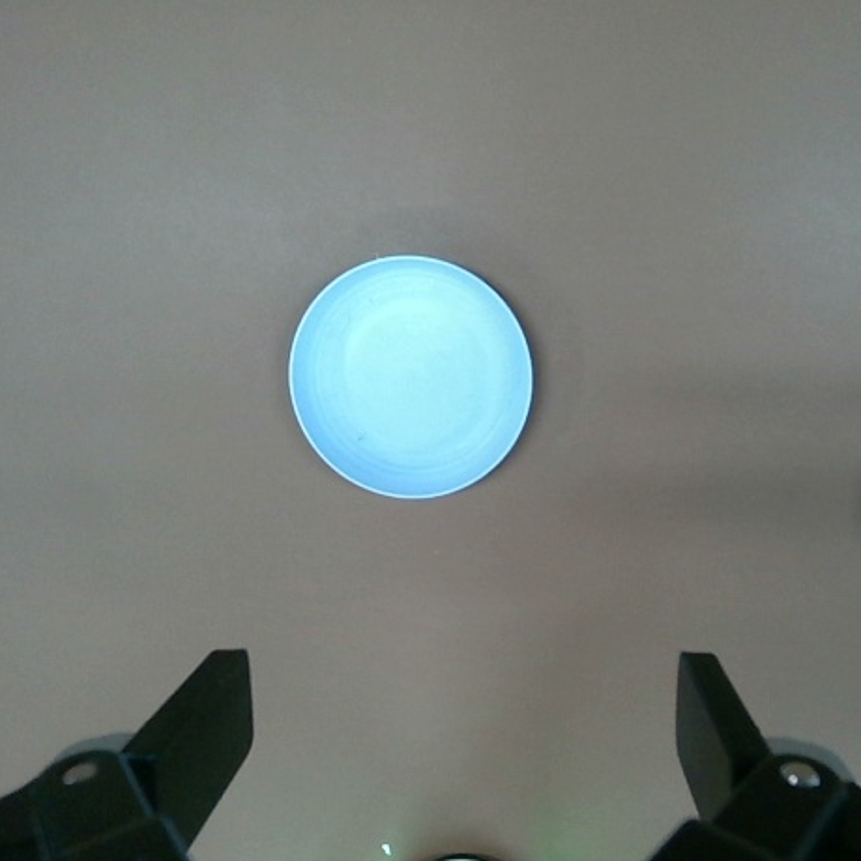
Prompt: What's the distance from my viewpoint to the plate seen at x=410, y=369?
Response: 608 mm

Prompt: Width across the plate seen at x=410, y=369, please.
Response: 201 mm

